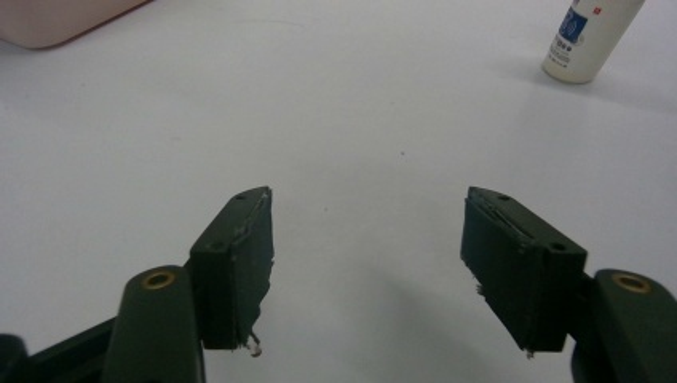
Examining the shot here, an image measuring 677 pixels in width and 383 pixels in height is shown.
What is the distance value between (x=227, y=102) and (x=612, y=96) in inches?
8.89

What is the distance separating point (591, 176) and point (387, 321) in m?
0.124

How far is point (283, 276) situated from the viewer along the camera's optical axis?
134 mm

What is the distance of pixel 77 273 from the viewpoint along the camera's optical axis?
0.442ft

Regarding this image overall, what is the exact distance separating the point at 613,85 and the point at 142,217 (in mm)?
271

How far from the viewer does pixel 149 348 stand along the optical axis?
5.0cm

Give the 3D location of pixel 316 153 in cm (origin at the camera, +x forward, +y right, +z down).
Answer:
(17.5, -1.0, -1.9)

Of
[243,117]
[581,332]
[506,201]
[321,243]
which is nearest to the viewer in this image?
[581,332]

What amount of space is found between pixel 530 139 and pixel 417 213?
8.1 centimetres

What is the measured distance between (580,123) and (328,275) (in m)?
0.162

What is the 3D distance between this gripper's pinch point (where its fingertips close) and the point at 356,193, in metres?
0.047

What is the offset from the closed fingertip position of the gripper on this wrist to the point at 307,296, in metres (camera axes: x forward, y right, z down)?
(0.017, -0.020, 0.033)

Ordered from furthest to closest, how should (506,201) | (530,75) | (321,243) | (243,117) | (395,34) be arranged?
(395,34), (530,75), (243,117), (321,243), (506,201)

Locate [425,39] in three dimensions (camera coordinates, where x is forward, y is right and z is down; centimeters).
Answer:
(24.4, 6.2, -10.7)

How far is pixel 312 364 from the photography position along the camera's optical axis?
0.376 ft

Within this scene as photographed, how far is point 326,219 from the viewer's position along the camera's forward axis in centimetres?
15.0

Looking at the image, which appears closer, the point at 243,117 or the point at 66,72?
the point at 243,117

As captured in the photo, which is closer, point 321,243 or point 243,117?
point 321,243

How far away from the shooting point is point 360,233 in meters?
0.146

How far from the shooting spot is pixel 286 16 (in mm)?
265

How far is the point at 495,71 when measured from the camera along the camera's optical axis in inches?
8.65

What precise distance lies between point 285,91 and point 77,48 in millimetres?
157

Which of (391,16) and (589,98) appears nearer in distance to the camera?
(589,98)

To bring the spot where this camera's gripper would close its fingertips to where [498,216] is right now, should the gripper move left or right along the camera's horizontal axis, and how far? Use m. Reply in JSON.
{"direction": "right", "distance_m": 0.030}

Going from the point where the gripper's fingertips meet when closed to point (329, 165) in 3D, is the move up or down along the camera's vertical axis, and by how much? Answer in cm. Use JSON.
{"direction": "up", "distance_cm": 1.9}

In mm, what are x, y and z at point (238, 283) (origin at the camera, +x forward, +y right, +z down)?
(69, -20, 18)

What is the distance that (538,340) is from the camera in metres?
0.071
